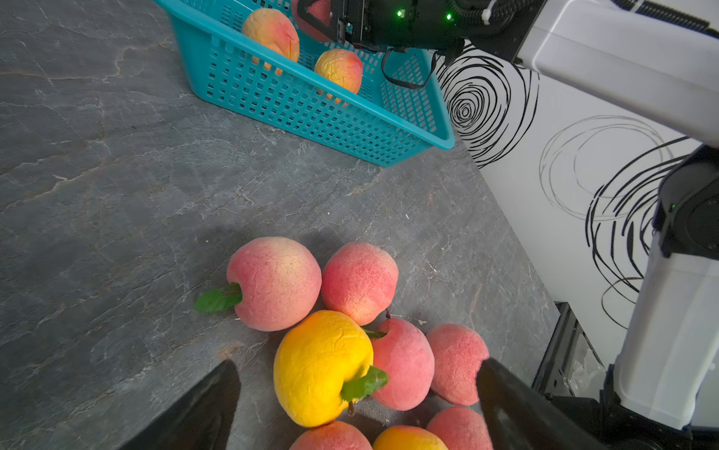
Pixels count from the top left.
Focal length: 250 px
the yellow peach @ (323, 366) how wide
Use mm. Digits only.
55
